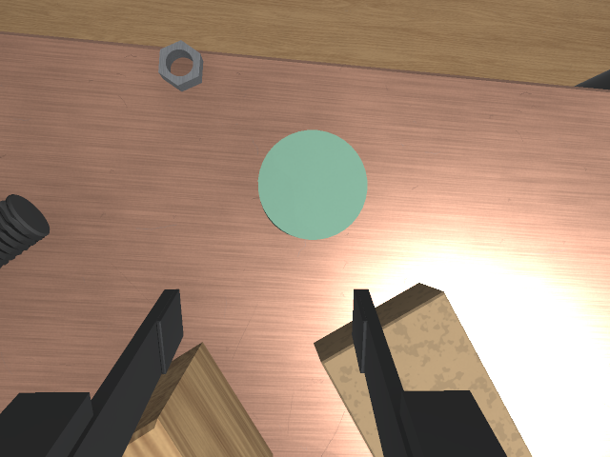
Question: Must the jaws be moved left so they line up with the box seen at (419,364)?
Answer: Nope

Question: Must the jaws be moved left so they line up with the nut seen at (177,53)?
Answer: Yep

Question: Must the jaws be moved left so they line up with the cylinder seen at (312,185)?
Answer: Nope

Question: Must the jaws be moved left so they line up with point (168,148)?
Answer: Yep

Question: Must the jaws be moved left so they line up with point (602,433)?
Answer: Nope

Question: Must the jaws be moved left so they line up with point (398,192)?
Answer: Nope

